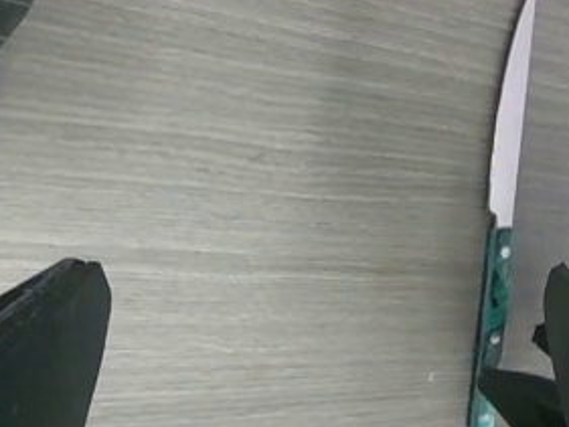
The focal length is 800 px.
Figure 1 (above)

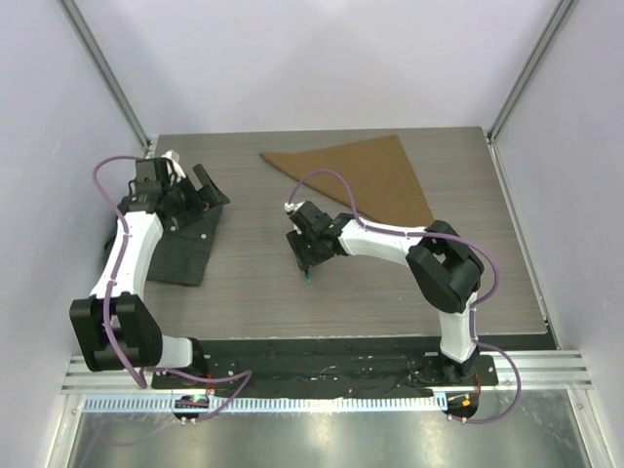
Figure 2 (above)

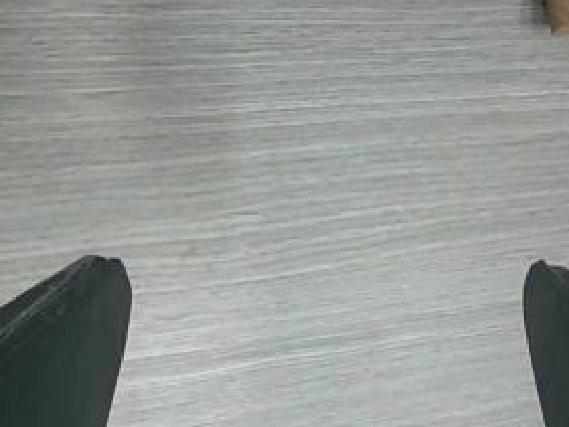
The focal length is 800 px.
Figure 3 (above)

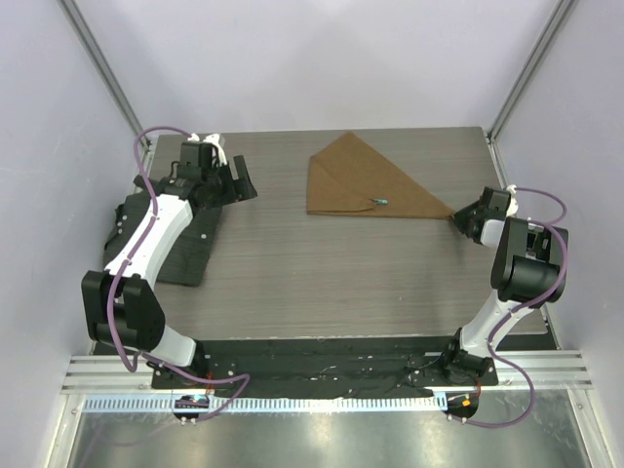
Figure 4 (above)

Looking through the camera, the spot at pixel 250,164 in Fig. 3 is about 31.8 cm away.
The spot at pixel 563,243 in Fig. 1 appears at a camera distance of 42.3 cm.
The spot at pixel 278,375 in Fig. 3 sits 33.7 cm from the camera.
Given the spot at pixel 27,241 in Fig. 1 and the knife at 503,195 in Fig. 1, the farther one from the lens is the knife at 503,195 in Fig. 1.
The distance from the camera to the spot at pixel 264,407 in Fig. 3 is 33.8 cm.
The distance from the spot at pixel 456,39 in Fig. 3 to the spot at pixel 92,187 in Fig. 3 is 16.2 cm.
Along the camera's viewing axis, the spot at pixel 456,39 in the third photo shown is 33.3 cm out.
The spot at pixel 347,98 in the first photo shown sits 33.8 cm from the camera.
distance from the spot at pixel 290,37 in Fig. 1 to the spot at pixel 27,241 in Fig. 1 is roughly 12.7 cm
